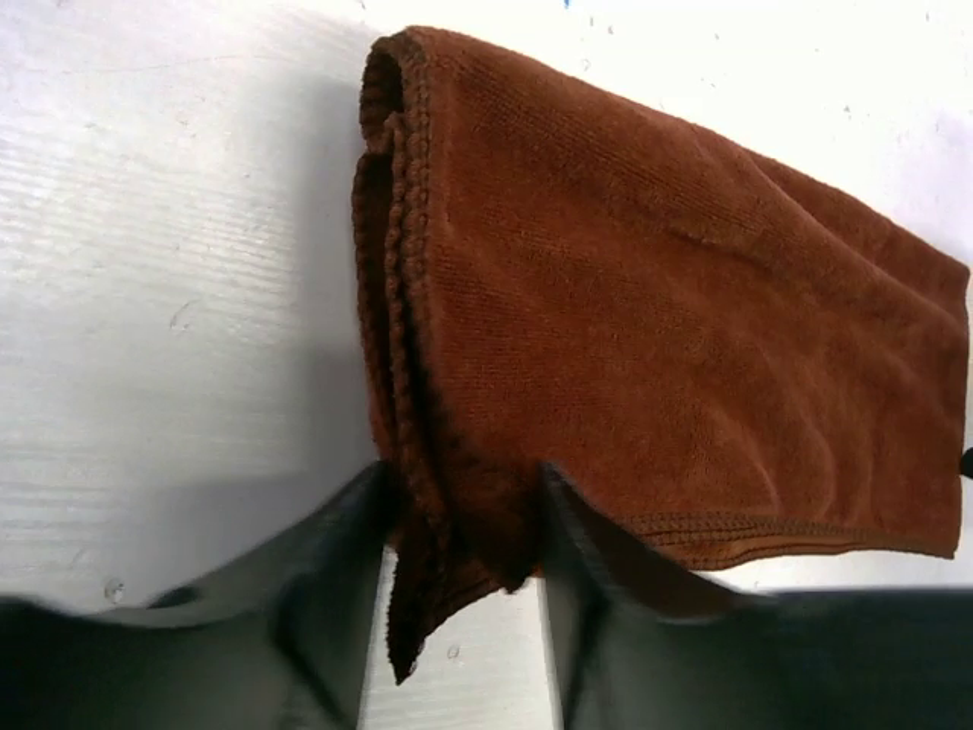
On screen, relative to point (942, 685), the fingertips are higher.
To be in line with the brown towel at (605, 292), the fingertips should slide 4 cm to the right.
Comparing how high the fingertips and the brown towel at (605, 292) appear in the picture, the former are lower.
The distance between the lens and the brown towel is 17 cm.
